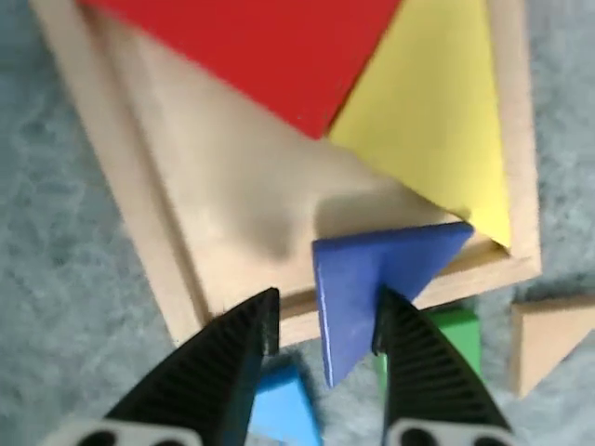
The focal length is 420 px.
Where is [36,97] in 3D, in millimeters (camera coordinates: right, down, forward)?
(-73, -34, 113)

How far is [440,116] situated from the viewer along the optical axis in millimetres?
115

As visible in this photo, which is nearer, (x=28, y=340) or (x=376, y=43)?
(x=376, y=43)

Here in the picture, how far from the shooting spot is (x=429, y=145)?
117mm

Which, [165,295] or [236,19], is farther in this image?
[165,295]

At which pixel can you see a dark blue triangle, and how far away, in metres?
(372, 275), 0.123 metres

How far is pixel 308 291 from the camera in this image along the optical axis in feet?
0.44

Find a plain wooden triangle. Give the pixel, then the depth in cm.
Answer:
[548,338], 14.2 cm

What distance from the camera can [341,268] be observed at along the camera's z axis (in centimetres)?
12.0

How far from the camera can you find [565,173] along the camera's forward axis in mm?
134

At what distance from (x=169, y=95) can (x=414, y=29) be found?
0.07 meters

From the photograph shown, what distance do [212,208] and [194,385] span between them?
54mm

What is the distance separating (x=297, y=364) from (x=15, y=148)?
108 millimetres

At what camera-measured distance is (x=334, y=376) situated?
13.1 centimetres

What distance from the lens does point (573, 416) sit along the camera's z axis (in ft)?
0.54

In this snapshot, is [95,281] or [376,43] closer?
[376,43]

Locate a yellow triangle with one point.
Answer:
(437, 120)

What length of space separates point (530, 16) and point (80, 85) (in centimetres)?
12.4

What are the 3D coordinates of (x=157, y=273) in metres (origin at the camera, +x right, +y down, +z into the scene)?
(-0.044, 0.015, 0.122)

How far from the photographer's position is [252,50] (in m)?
0.11
